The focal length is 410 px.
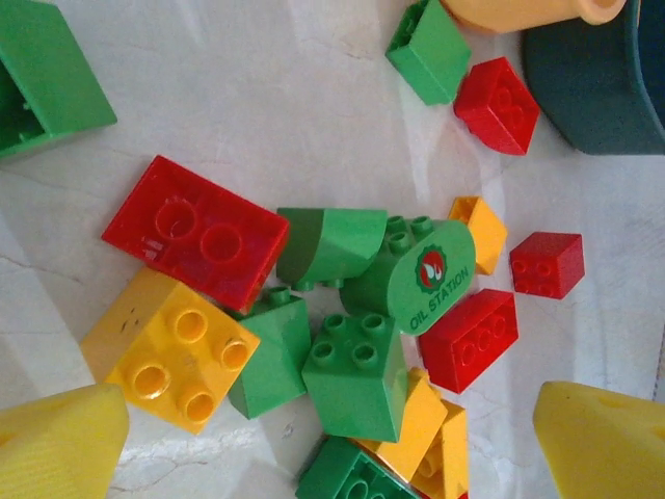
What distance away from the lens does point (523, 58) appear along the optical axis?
0.877 ft

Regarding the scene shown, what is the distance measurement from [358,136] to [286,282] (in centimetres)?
7.6

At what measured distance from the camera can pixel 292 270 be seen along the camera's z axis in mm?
157

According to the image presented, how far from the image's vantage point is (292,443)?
180mm

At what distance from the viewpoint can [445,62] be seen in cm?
19.7

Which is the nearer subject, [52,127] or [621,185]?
[52,127]

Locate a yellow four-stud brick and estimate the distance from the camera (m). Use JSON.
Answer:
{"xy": [171, 348], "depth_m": 0.105}

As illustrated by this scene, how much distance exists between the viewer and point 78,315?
0.125m

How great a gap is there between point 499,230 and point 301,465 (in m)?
0.167

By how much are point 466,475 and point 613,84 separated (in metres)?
0.232

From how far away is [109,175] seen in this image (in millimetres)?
127

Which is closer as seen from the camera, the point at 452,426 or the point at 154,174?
the point at 154,174

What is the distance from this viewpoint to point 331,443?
0.183m

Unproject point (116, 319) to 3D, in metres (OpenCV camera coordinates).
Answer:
(-0.061, 0.020, 0.118)

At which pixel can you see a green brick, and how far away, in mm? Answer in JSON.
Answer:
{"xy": [353, 375], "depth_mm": 144}

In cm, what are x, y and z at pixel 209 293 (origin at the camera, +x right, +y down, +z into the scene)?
(-3.5, 1.3, 12.1)

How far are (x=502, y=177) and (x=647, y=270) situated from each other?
349mm

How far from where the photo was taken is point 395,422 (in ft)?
0.508

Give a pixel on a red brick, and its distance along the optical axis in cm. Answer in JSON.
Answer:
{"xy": [198, 234], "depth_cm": 12.6}

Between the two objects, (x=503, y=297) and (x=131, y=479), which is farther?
(x=503, y=297)
